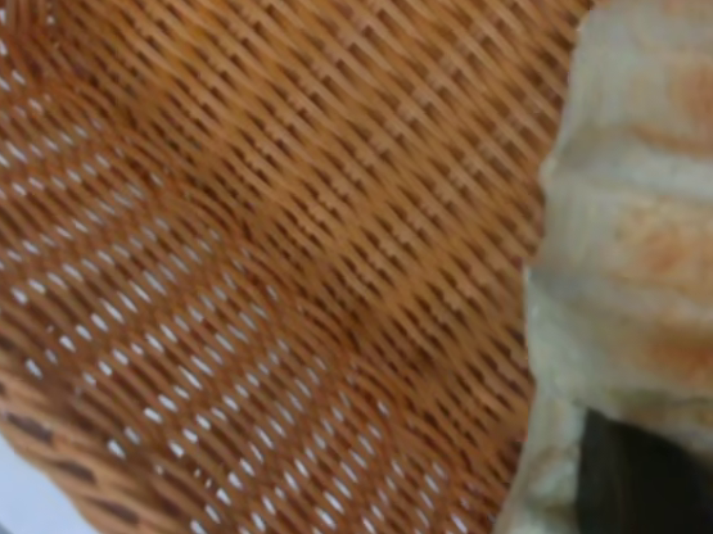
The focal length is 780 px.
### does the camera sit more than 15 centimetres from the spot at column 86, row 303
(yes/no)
yes

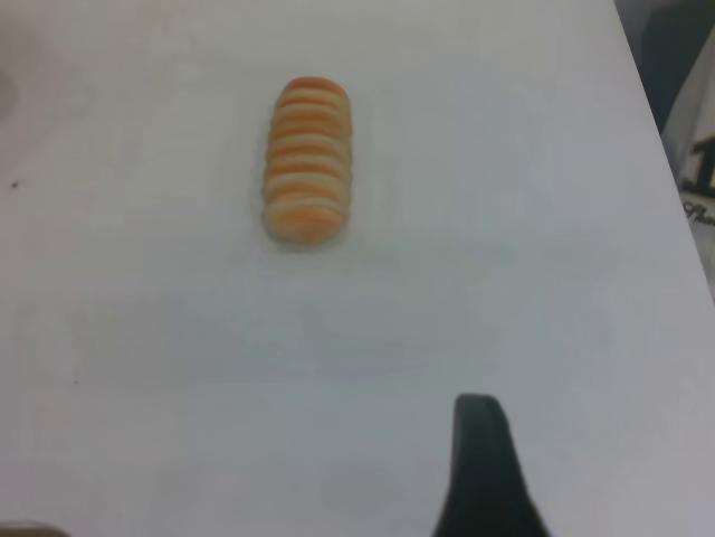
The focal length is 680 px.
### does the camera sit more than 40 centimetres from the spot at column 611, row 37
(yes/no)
yes

